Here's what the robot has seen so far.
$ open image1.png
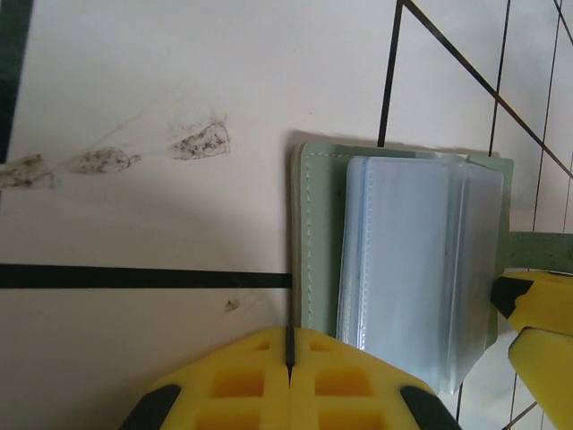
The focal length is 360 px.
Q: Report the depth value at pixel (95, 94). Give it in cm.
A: About 6.2 centimeters from the camera.
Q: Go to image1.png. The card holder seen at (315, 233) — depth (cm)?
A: 9.6 centimeters from the camera.
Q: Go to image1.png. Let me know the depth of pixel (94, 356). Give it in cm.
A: 6.5 centimeters.
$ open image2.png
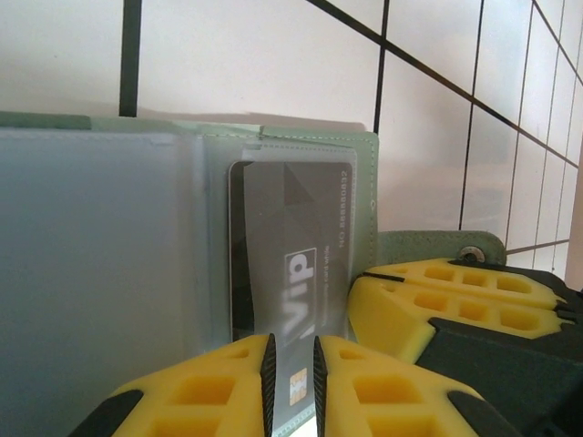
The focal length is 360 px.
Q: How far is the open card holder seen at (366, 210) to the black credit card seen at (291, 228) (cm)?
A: roughly 4.2 centimeters
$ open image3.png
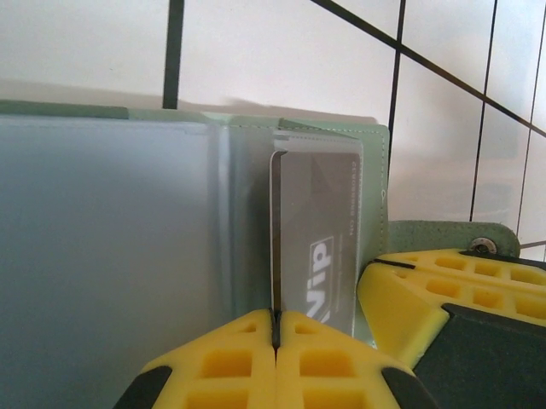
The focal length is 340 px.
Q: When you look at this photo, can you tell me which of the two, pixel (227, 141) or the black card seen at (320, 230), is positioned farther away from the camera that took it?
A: The black card seen at (320, 230) is deeper.
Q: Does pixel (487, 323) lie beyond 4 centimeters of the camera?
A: Yep
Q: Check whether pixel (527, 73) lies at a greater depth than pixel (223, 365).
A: Yep
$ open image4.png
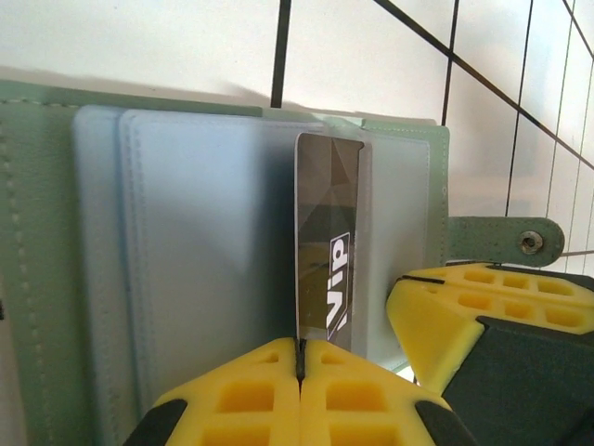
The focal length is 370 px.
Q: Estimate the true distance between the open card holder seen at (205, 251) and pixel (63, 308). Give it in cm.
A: My estimate is 3.1 centimeters.
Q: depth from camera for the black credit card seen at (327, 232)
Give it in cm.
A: The depth is 10.1 centimeters.
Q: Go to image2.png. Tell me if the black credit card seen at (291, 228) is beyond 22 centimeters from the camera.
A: Nope
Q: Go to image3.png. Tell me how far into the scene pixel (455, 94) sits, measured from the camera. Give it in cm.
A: Approximately 18.3 centimeters.
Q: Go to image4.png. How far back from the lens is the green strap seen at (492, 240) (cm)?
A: 16.5 centimeters from the camera.
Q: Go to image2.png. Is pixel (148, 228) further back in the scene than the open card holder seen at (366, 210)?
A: Nope
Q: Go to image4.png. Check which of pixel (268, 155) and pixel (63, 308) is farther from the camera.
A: Pixel (268, 155), by depth.
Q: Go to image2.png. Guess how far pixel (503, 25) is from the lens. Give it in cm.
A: Roughly 23.9 centimeters.
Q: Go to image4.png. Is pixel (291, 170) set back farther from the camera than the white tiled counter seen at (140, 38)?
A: Yep
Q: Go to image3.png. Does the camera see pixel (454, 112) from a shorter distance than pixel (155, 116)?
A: Nope
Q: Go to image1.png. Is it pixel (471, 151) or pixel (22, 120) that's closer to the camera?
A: The closer one is pixel (22, 120).
